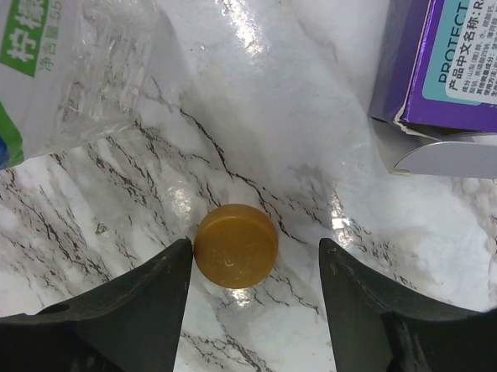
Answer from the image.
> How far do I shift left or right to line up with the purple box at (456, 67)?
Right: 6.5 centimeters
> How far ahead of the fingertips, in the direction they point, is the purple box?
Approx. 1.6 centimeters
